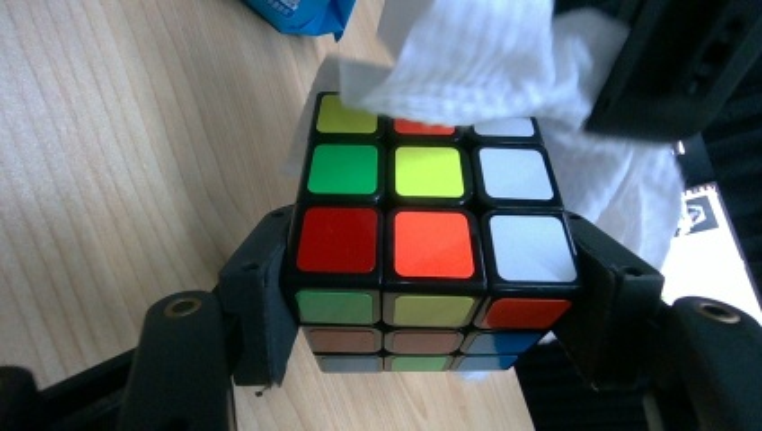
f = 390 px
**If the camera panned left, would the white wipe's distance from the centre of the view grow?**
yes

**With a gradient filter shading the upper part of the frame, which of the white wipe or the puzzle cube near (432,243) receives heavier shading?**
the white wipe

**If each object's y is its pixel distance from the top edge of the image, which is nearer zero, the puzzle cube near (432,243) or the white wipe?**
the white wipe

**Is a leftward sweep from the image centre the one that risks meeting the white wipe?**
no

